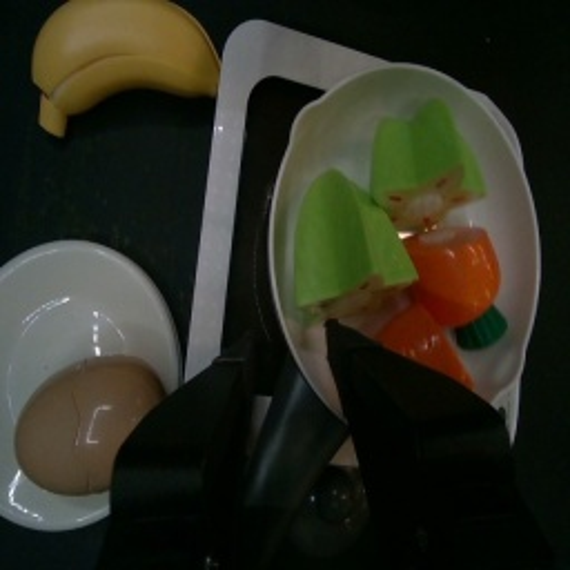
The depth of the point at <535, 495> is 0.221 meters.
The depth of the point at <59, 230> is 0.178 meters.
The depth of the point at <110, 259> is 0.171 meters.
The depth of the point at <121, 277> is 0.172 meters.
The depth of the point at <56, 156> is 0.180 meters.
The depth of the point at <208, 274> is 0.169 meters.
